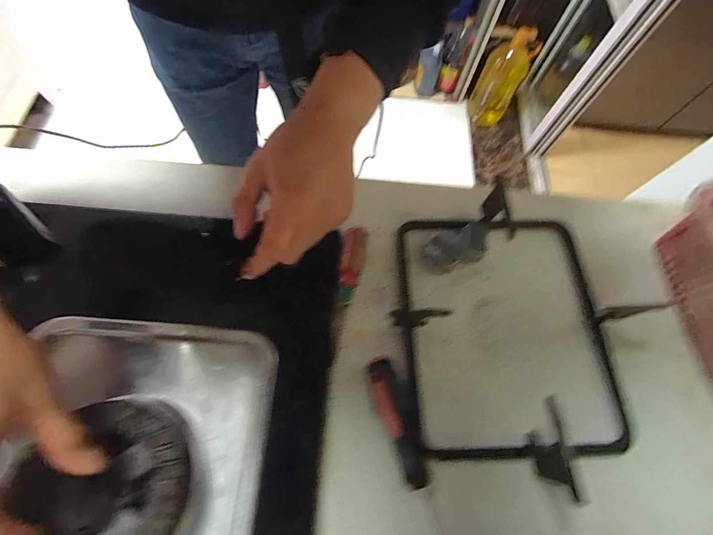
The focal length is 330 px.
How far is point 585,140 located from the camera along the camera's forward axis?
5.068ft

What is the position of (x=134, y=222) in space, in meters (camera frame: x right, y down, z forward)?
(-0.377, -0.077, 0.561)

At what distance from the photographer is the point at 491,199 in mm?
366

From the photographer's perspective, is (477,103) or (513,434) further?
(477,103)

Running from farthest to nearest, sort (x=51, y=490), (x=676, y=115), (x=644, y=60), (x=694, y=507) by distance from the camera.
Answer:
(x=644, y=60) > (x=676, y=115) > (x=694, y=507) > (x=51, y=490)

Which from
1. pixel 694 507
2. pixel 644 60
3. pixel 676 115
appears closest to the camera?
pixel 694 507

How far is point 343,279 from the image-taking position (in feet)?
1.123

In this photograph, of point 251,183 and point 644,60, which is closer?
point 251,183

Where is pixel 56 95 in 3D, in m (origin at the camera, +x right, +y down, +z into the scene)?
(-1.218, -0.699, 1.327)

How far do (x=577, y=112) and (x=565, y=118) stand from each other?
3.8 cm

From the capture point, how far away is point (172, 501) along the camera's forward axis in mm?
246

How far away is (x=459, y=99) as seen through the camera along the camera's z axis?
4.741 feet

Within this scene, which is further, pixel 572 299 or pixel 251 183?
pixel 572 299

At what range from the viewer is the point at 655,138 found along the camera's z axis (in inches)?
54.74

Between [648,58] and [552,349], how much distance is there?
73.72 inches

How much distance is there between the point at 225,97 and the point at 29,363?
1.546 feet

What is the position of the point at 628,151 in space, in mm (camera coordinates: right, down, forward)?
(1146, -490, 1427)

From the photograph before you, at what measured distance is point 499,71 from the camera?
4.260ft

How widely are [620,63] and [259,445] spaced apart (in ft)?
4.503

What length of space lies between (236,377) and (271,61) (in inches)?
16.77

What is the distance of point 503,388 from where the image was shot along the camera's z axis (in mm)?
322

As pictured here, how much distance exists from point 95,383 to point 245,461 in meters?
0.192

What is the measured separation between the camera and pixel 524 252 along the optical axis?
1.237ft
